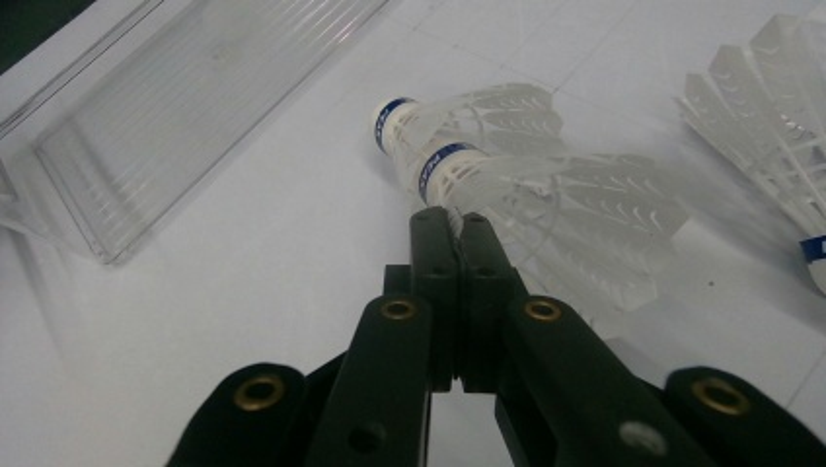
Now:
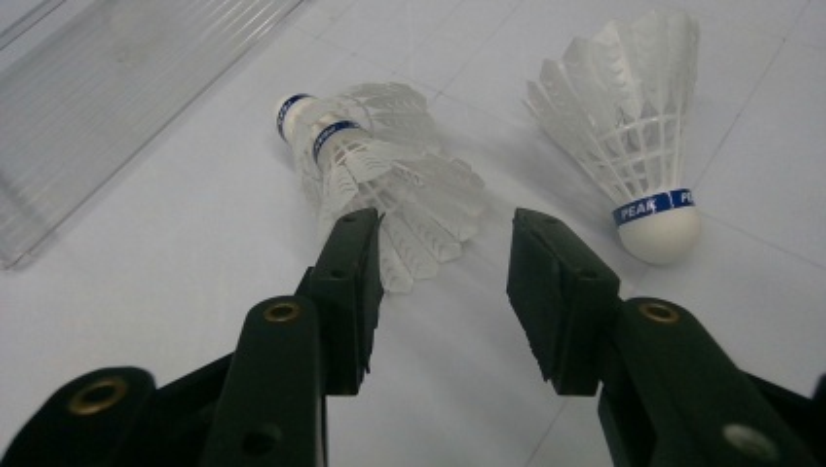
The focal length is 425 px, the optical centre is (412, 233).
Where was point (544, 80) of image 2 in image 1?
[716, 72]
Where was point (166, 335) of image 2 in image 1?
[253, 347]
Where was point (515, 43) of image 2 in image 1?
[649, 30]
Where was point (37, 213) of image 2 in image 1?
[136, 209]
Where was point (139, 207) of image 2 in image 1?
[229, 207]
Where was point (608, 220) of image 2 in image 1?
[790, 251]
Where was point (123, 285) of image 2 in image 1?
[212, 288]
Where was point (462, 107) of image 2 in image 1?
[585, 106]
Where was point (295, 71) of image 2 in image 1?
[390, 65]
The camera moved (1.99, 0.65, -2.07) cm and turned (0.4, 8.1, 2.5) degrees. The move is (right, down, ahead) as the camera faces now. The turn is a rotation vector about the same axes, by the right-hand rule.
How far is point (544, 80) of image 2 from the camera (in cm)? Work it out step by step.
In image 1: (716, 72)
Lens distortion: small
With the camera's turn undone = (716, 72) rotated by (-0.4, -8.1, -2.5) degrees = (626, 78)
Shift in x = 626 - 544 = 82 px
Pixels from centre = 626 - 412 = 214 px
Depth = (focal length × move right - pixels from centre × move ahead) / shift = (425 × 1.99 - 214 × (-2.07)) / 82 = (845.75 - (-442.98)) / 82 = 1288.73 / 82 = 15.7 cm
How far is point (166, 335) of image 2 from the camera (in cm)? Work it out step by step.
In image 1: (253, 347)
Lens distortion: small
With the camera's turn undone = (253, 347) rotated by (-0.4, -8.1, -2.5) degrees = (186, 367)
Shift in y = 367 - 335 = 32 px
Pixels from centre = 367 - 233 = 134 px
Depth = (focal length × move down - pixels from centre × move ahead) / shift = (425 × 0.65 - 134 × (-2.07)) / 32 = (276.25 - (-277.38)) / 32 = 553.63 / 32 = 17.3 cm
